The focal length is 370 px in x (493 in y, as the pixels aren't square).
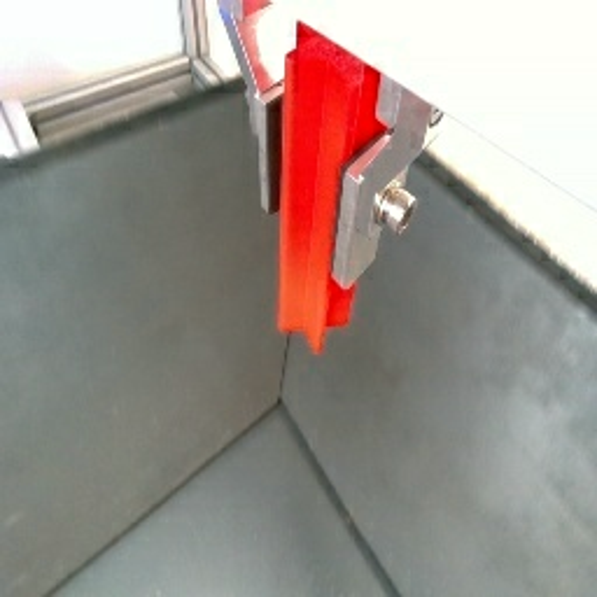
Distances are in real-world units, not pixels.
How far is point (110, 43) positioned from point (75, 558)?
2.185 feet

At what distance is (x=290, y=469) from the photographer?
0.323m

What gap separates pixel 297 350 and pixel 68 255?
0.194 metres

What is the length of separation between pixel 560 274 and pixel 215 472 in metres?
0.288

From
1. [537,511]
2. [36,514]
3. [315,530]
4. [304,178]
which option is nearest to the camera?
[304,178]

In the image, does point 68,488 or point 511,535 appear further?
point 68,488

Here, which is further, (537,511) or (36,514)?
(36,514)

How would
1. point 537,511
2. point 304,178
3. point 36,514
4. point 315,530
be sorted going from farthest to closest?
point 315,530 → point 36,514 → point 537,511 → point 304,178

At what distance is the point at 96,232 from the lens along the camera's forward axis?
0.866ft

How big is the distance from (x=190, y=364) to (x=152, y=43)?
619 mm

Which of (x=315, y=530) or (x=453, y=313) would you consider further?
(x=315, y=530)

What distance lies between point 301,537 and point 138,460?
0.139 meters

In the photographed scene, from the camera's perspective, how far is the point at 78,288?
0.853 ft

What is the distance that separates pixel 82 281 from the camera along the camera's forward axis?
0.261 meters

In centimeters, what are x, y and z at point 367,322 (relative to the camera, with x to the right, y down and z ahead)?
(6.4, 1.4, 30.9)

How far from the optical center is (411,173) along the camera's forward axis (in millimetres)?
302

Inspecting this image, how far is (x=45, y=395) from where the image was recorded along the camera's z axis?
253 millimetres

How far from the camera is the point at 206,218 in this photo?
30.3 cm

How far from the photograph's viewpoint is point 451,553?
0.840 feet

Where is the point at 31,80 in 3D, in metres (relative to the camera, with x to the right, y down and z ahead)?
(-0.450, -0.287, 0.626)

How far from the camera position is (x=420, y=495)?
0.888 ft

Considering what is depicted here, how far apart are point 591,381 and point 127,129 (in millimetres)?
344

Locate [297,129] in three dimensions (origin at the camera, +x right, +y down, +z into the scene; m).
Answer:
(0.002, -0.045, 0.128)
